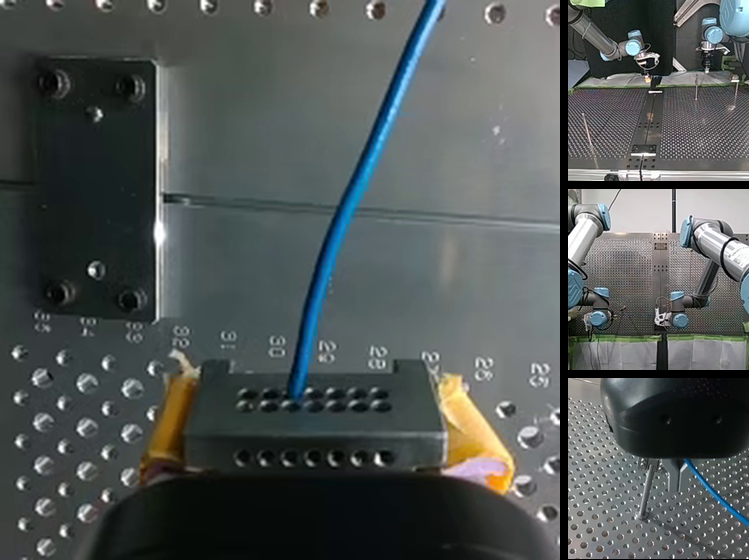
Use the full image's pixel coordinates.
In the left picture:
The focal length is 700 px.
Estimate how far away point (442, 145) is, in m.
0.251
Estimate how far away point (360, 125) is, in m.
0.254
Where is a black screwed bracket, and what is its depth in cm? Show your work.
Position in the image: (94, 190)
Edge pixels: (95, 59), (95, 313)
Span in pixels = 313 - 59 = 254 px
Actual span ≈ 9.7 cm
Distance from the camera = focal length · actual span / span in pixels = 700 · 9.7 / 254 = 26.7 cm
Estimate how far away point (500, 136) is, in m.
0.246
